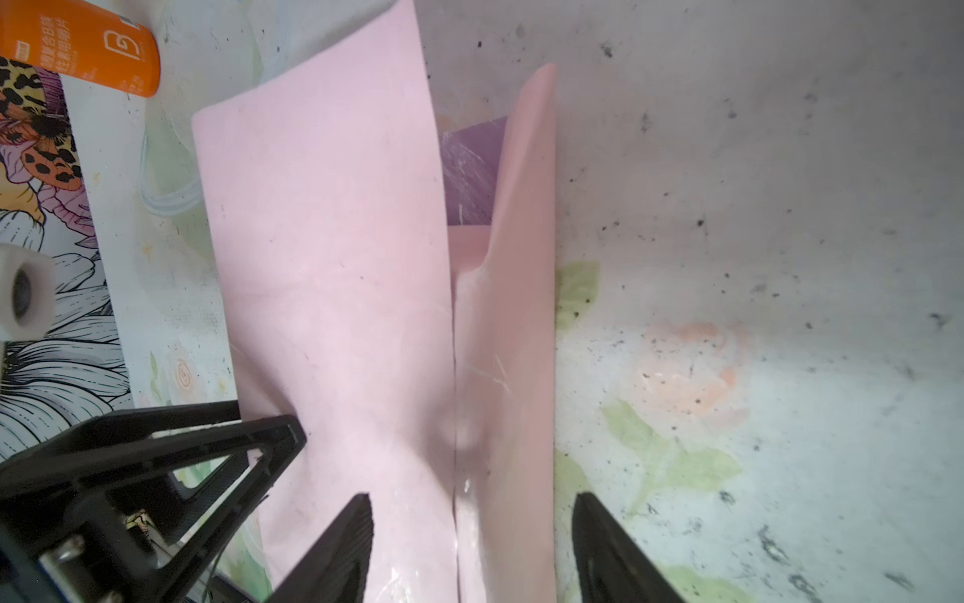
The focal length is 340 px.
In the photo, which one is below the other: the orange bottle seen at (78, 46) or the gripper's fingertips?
the gripper's fingertips

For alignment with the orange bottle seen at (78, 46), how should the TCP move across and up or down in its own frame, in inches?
11.5 in left, then 5.7 in up

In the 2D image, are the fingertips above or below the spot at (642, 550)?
above

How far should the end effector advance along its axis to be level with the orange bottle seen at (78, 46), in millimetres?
255 mm

